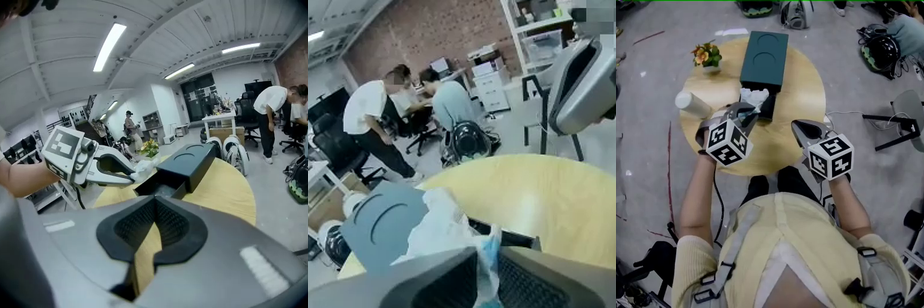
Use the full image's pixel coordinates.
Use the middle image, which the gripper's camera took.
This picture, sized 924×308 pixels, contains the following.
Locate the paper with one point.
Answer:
(487, 304)

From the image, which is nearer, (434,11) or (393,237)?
(393,237)

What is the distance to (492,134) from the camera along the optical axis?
80.78 inches

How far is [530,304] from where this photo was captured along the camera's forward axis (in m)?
0.067

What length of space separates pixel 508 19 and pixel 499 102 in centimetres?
111.6

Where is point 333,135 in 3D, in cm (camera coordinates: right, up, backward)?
(-175.3, 26.4, -212.7)

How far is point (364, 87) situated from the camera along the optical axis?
1.611 meters

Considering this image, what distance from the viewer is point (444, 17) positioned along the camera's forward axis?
249.4 cm

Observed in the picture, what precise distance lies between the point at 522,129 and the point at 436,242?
1952 millimetres

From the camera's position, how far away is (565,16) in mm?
1320

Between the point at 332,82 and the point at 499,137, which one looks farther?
the point at 332,82

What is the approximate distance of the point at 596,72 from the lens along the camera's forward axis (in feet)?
0.341

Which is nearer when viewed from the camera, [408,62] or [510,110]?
[510,110]

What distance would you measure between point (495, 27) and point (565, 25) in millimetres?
1132

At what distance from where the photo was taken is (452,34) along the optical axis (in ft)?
8.627

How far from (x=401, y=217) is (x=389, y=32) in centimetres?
408.9

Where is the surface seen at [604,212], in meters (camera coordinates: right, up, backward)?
(0.194, -0.079, -0.182)

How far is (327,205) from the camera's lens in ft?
4.604
